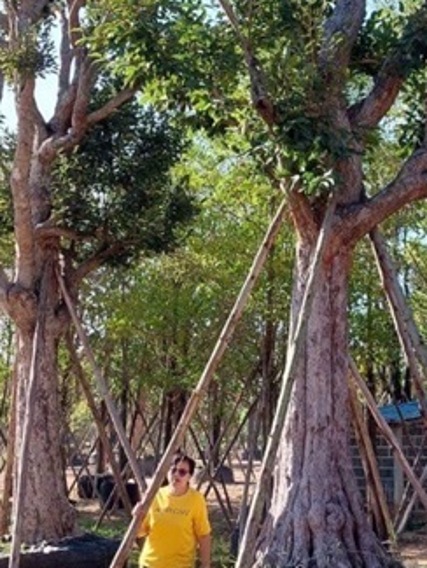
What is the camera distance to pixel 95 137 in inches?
496

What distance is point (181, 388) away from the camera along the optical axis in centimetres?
2133

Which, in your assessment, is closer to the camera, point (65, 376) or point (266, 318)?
point (266, 318)

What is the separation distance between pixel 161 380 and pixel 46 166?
385 inches

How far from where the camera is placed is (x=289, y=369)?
6.96 m

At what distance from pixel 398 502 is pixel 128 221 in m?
10.4

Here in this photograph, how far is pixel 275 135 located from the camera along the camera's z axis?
754 centimetres

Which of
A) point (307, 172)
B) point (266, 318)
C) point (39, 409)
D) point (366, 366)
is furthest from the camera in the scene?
point (366, 366)

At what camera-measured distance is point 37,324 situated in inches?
459

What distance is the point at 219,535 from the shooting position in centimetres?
1907

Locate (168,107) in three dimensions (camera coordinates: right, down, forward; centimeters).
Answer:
(-36, -142, 901)

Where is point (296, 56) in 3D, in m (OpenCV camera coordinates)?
(0.57, -1.58, 7.69)

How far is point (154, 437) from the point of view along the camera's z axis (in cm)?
3050

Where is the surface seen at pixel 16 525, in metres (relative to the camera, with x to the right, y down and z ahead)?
(-1.72, 2.12, 10.43)

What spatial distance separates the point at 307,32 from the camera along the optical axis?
804 centimetres

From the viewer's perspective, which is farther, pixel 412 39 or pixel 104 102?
pixel 104 102

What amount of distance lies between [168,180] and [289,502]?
6.18 meters

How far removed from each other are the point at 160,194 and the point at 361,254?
6627mm

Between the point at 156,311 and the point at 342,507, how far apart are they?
1220cm

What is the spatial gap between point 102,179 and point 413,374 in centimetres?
534

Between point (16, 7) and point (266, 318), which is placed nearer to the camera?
point (16, 7)

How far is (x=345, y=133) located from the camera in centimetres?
762

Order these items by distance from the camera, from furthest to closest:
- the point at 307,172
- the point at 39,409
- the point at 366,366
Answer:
1. the point at 366,366
2. the point at 39,409
3. the point at 307,172
